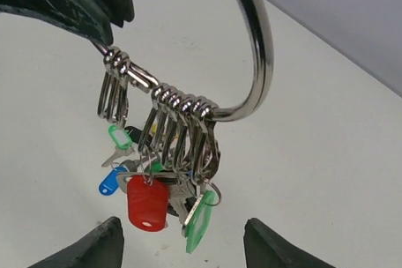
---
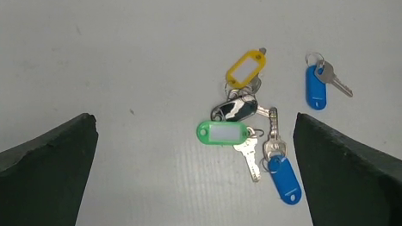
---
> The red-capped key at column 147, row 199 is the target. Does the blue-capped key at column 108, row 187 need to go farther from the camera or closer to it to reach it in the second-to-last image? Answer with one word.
closer
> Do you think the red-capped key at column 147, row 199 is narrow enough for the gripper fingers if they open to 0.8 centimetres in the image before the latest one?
No
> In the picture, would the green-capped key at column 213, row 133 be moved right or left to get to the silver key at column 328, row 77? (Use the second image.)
right
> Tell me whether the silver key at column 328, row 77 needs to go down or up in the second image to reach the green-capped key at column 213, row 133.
down
